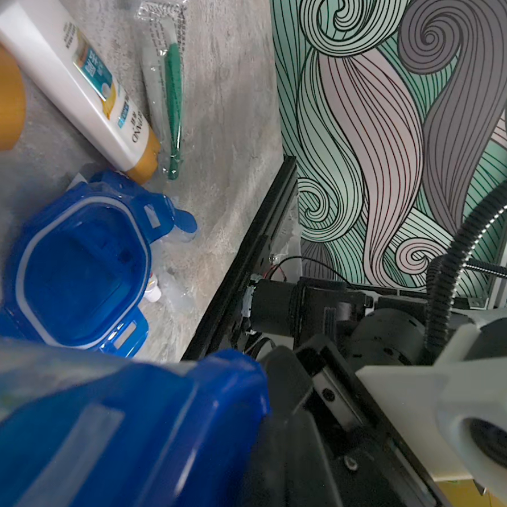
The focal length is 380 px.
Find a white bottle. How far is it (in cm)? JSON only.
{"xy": [17, 5], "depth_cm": 14.9}
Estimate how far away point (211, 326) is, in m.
0.393
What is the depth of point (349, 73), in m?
0.626
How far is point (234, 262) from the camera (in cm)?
47.3
